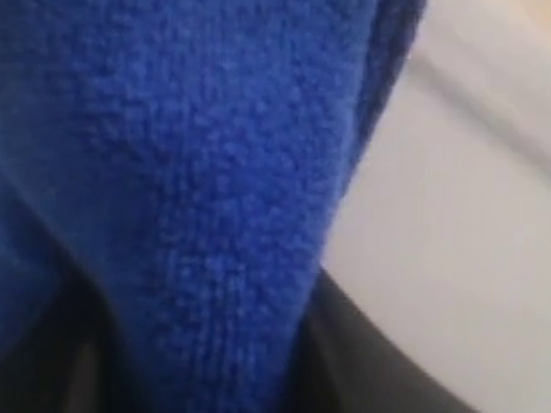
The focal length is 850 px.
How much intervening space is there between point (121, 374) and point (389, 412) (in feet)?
0.108

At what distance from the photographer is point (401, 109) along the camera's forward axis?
0.139m

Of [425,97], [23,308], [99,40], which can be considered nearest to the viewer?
[99,40]

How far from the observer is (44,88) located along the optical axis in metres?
0.084

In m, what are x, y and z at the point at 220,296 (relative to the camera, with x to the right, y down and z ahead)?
(-0.006, 0.010, 0.093)

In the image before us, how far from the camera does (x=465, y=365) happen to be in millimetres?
141

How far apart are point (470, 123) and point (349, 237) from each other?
0.026m

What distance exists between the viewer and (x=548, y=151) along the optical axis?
0.139 metres

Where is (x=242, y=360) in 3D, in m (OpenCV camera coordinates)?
(-0.004, 0.017, 0.096)

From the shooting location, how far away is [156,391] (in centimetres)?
9.7

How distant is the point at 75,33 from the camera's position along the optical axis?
3.22 inches

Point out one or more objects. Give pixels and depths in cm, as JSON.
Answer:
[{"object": "blue cloth", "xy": [187, 151], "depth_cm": 8.7}]

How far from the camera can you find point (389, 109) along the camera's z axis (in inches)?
5.45

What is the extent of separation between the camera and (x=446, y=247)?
14.0 centimetres

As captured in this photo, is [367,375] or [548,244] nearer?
[367,375]

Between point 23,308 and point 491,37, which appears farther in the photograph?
point 491,37

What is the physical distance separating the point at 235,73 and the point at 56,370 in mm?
35
